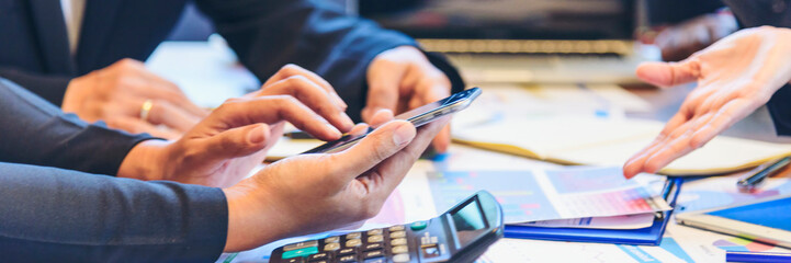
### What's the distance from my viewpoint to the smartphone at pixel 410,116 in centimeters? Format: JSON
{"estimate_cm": 71.0}

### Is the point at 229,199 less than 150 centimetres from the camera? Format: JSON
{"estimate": true}

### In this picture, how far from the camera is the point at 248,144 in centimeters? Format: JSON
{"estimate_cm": 72.3}

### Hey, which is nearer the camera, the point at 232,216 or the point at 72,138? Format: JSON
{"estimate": "point at 232,216"}

